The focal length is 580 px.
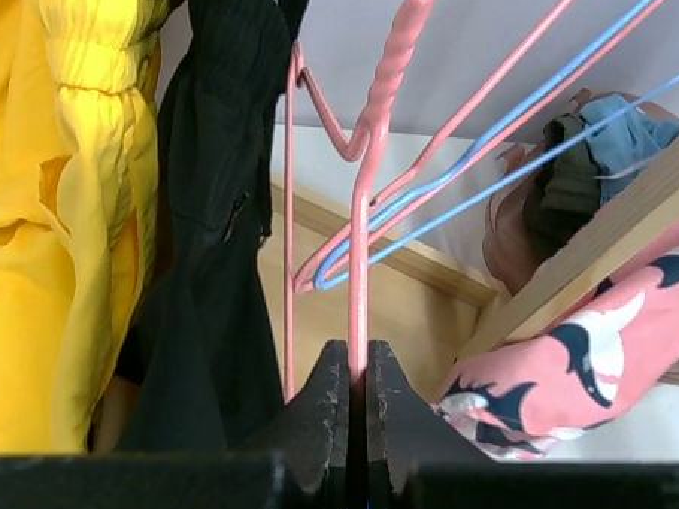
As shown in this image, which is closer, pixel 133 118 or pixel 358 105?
pixel 133 118

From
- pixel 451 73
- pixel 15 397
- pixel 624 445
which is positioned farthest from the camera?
pixel 451 73

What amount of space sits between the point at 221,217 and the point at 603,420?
423 millimetres

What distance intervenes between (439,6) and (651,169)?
0.377 metres

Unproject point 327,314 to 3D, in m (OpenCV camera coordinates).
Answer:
(-0.012, 0.065, 0.630)

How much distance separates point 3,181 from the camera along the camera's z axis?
0.528 metres

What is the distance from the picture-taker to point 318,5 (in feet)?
2.056

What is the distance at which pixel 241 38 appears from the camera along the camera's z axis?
0.198m

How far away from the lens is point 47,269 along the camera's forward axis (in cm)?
49.9

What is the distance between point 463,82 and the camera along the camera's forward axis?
749 millimetres

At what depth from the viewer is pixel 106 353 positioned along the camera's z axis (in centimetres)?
27.3

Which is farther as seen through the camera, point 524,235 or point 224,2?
point 524,235

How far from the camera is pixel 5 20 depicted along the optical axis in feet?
1.608

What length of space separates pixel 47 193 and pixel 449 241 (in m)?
0.530

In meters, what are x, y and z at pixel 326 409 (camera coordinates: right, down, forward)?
(-0.002, 0.026, 0.097)

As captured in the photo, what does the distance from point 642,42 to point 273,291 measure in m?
0.555

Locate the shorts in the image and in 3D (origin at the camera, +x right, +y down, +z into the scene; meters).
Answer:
(660, 311), at (0.279, 0.049, 0.490)

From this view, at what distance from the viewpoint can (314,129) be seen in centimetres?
76.5
